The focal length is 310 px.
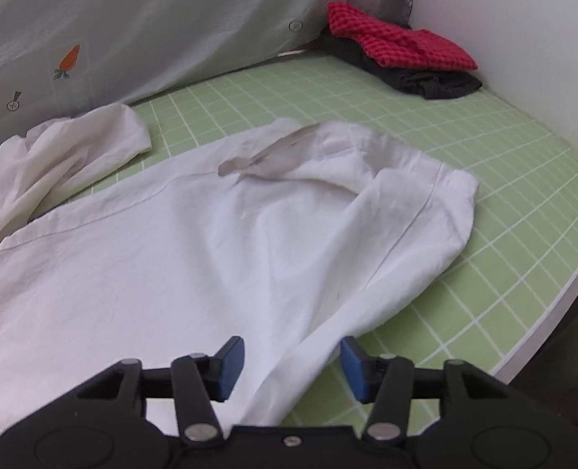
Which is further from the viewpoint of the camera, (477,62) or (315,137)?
(477,62)

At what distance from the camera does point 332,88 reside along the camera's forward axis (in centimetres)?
48.5

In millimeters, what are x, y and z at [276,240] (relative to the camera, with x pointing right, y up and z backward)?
(-11, -5, -256)

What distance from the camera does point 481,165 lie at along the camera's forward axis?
0.336 m

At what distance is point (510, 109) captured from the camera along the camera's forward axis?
1.531 feet

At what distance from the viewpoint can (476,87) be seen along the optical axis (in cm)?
50.2

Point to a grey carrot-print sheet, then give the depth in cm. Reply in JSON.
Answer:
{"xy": [121, 38], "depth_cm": 41.7}

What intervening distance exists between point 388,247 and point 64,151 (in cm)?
41.3

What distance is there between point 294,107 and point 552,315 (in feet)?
1.380

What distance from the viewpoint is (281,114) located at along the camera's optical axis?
1.398ft

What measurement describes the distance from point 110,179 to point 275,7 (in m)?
0.449

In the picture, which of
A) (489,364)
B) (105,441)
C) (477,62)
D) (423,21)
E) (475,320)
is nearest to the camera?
(105,441)

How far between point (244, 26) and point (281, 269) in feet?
1.706

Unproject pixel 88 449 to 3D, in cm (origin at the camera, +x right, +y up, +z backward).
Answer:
(-3.9, -3.9, -3.9)

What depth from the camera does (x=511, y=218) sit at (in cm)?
27.3

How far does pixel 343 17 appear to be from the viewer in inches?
18.75

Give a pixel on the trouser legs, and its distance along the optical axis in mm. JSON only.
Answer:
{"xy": [188, 260], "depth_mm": 253}

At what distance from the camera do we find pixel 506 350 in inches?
7.20

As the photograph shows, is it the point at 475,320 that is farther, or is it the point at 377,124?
the point at 377,124
